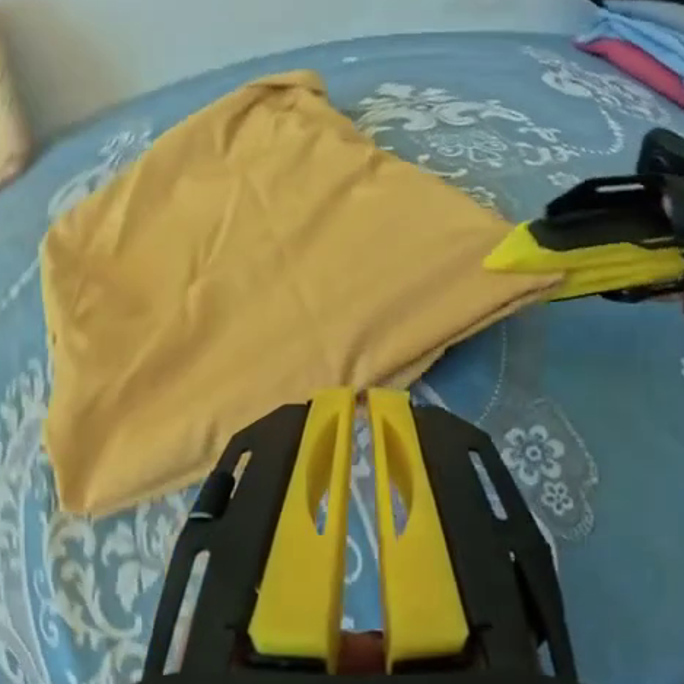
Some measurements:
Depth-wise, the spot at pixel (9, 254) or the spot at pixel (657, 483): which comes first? the spot at pixel (657, 483)
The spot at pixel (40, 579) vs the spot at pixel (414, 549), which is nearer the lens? the spot at pixel (414, 549)
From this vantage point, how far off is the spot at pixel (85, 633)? 18.7cm
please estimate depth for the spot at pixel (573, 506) 22.2cm
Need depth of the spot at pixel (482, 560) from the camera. 6.7cm
